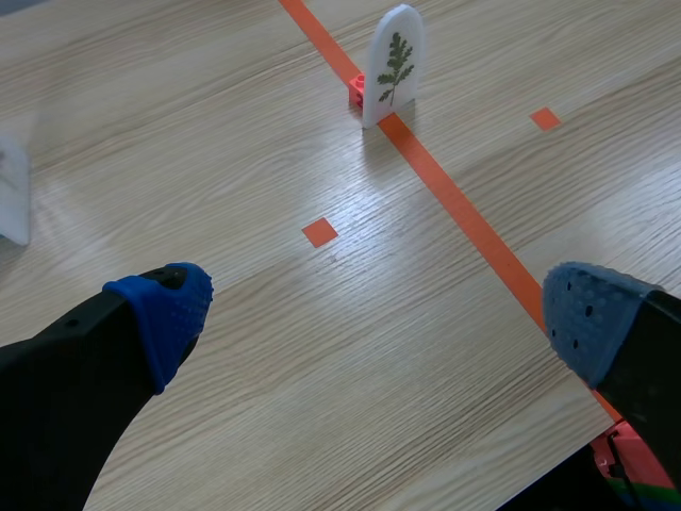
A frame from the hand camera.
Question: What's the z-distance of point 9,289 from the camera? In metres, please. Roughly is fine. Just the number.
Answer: 0.31

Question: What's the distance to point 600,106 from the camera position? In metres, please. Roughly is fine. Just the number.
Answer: 0.35

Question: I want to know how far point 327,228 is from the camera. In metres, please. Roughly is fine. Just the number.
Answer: 0.32

